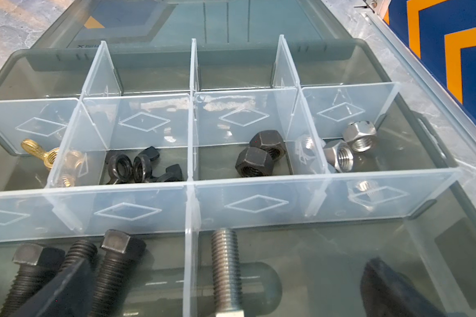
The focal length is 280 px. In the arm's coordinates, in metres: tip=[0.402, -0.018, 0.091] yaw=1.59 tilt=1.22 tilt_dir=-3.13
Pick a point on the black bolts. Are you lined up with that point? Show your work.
Black bolts: pixel (115, 274)
Where the gripper would land if it went straight down: (228, 311)
Offset right in the image ≈ -0.063 m
Offset up in the image ≈ 0.017 m
Image right, in the arm's axes = (cos(yaw), sin(yaw)) = (cos(1.59), sin(1.59)) = (-0.019, 1.000)
Image up, in the arm's axes = (-sin(yaw), cos(yaw)) = (-1.000, -0.019)
Move = offset right · image right + offset up · image up = -0.063 · (-0.019, 1.000) + 0.017 · (-1.000, -0.019) = (-0.016, -0.063) m
Target = tip + move = (0.402, -0.018) + (-0.016, -0.063) = (0.386, -0.081) m
Distance to move = √((-0.016)² + (-0.063)²) = 0.065 m
Lined up (within 0.02 m)? 0.065 ≥ 0.02, so no
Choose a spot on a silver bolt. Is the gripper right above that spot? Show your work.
Silver bolt: pixel (225, 279)
Where the gripper would land if it went straight down: (228, 311)
Offset right in the image ≈ -0.001 m
Offset up in the image ≈ 0.015 m
Image right, in the arm's axes = (cos(yaw), sin(yaw)) = (cos(1.59), sin(1.59)) = (-0.019, 1.000)
Image up, in the arm's axes = (-sin(yaw), cos(yaw)) = (-1.000, -0.019)
Move = offset right · image right + offset up · image up = -0.001 · (-0.019, 1.000) + 0.015 · (-1.000, -0.019) = (-0.015, -0.001) m
Target = tip + move = (0.402, -0.018) + (-0.015, -0.001) = (0.387, -0.019) m
Distance to move = √((-0.015)² + (-0.001)²) = 0.015 m
Lined up (within 0.02 m)? 0.015 < 0.02, so yes
